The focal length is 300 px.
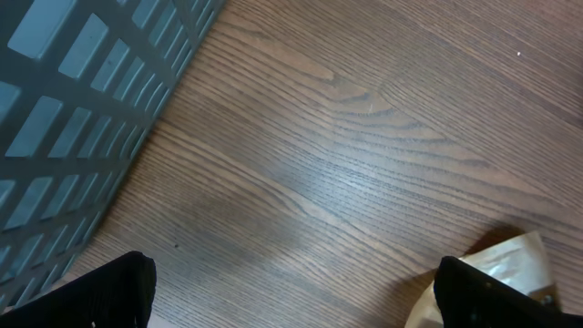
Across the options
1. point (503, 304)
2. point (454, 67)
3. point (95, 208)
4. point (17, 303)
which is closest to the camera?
point (503, 304)

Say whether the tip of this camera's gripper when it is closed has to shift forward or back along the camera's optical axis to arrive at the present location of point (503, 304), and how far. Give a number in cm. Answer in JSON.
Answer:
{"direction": "back", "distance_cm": 2.9}

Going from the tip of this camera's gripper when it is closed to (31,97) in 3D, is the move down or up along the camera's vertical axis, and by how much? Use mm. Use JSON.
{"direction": "up", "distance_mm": 59}

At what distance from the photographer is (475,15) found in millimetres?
311

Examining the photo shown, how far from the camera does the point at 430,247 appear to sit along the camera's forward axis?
29.8cm

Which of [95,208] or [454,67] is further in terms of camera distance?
[454,67]

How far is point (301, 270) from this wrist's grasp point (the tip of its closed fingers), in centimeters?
20.3

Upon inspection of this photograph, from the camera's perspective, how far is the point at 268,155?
0.29m

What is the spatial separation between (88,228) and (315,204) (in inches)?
7.81

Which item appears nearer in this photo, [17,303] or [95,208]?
[17,303]

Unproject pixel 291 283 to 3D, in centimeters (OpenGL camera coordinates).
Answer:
(-0.1, -11.4, -28.5)

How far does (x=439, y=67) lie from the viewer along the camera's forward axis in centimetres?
30.5

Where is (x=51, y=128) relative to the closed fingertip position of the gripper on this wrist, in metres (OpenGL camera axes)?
(-0.106, 0.050, -0.034)

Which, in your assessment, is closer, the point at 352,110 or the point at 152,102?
the point at 152,102

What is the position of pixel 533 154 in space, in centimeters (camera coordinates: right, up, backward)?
(25.6, 1.1, -31.2)

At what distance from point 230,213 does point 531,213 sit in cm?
31.2

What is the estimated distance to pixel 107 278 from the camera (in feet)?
0.25

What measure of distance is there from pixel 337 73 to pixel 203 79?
13.1cm

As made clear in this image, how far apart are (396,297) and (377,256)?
0.150 feet

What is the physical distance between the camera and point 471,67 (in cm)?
30.8

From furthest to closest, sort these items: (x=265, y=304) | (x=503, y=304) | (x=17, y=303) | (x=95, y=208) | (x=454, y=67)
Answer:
(x=454, y=67)
(x=265, y=304)
(x=95, y=208)
(x=17, y=303)
(x=503, y=304)

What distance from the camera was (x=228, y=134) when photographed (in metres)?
0.28

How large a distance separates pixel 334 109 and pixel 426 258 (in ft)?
0.58

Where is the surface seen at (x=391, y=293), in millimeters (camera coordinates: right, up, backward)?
(98, -128, -293)

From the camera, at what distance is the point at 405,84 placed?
0.30 meters

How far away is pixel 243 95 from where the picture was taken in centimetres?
28.6

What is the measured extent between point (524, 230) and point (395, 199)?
0.14 meters
